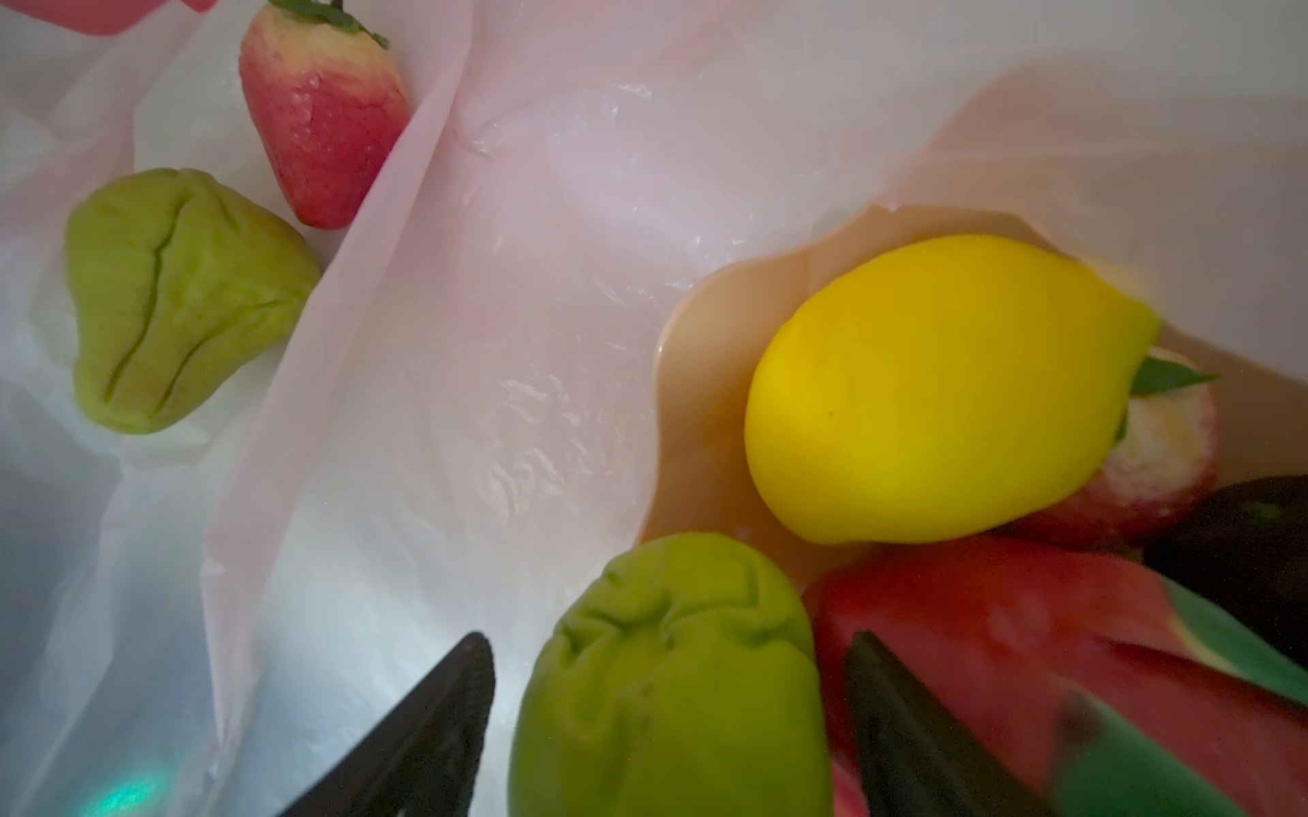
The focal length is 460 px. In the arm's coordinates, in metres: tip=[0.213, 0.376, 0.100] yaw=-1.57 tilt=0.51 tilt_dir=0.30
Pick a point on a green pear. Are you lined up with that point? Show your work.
Green pear: at (672, 706)
Spot straight below the gripper: (659, 659)
Gap right in the picture ≈ 0.006 m
Gap up in the picture ≈ 0.003 m
Picture right, in the arm's axes = (cos(yaw), sin(yaw)) = (cos(-1.57), sin(-1.57)) = (0.001, -1.000)
Picture up, in the arm's axes = (-sin(yaw), cos(yaw)) = (1.000, 0.001)
Move = gap right × picture right + gap up × picture up = 0.006 × (0.001, -1.000) + 0.003 × (1.000, 0.001) = (0.003, -0.006) m
New position = tip + move = (0.213, 0.376) + (0.003, -0.006) = (0.216, 0.370) m
Distance to move = √(0.003² + (-0.006)²) = 0.007 m
Lined up (within 0.02 m)? 0.007 < 0.02, so yes
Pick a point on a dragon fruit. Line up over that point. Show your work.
Dragon fruit: at (992, 607)
Spot straight below the gripper: (659, 659)
Gap right in the picture ≈ 0.070 m
Gap up in the picture ≈ 0.009 m
Picture right, in the arm's axes = (cos(yaw), sin(yaw)) = (cos(-1.57), sin(-1.57)) = (0.001, -1.000)
Picture up, in the arm's axes = (-sin(yaw), cos(yaw)) = (1.000, 0.001)
Move = gap right × picture right + gap up × picture up = 0.070 × (0.001, -1.000) + 0.009 × (1.000, 0.001) = (0.009, -0.070) m
New position = tip + move = (0.213, 0.376) + (0.009, -0.070) = (0.222, 0.306) m
Distance to move = √(0.009² + (-0.070)²) = 0.071 m
Lined up to begin with (within 0.02 m)? 0.071 ≥ 0.02, so no
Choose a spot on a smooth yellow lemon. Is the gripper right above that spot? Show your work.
Smooth yellow lemon: at (935, 389)
Spot straight below the gripper: (659, 659)
Gap right in the picture ≈ 0.057 m
Gap up in the picture ≈ 0.052 m
Picture right, in the arm's axes = (cos(yaw), sin(yaw)) = (cos(-1.57), sin(-1.57)) = (0.001, -1.000)
Picture up, in the arm's axes = (-sin(yaw), cos(yaw)) = (1.000, 0.001)
Move = gap right × picture right + gap up × picture up = 0.057 × (0.001, -1.000) + 0.052 × (1.000, 0.001) = (0.052, -0.057) m
New position = tip + move = (0.213, 0.376) + (0.052, -0.057) = (0.265, 0.319) m
Distance to move = √(0.052² + (-0.057)²) = 0.077 m
Lined up (within 0.02 m)? 0.077 ≥ 0.02, so no
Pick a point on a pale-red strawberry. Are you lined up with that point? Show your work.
Pale-red strawberry: at (1166, 454)
Spot straight below the gripper: (659, 659)
Gap right in the picture ≈ 0.116 m
Gap up in the picture ≈ 0.038 m
Picture right, in the arm's axes = (cos(yaw), sin(yaw)) = (cos(-1.57), sin(-1.57)) = (0.001, -1.000)
Picture up, in the arm's axes = (-sin(yaw), cos(yaw)) = (1.000, 0.001)
Move = gap right × picture right + gap up × picture up = 0.116 × (0.001, -1.000) + 0.038 × (1.000, 0.001) = (0.038, -0.116) m
New position = tip + move = (0.213, 0.376) + (0.038, -0.116) = (0.251, 0.260) m
Distance to move = √(0.038² + (-0.116)²) = 0.122 m
Lined up (within 0.02 m)? 0.122 ≥ 0.02, so no
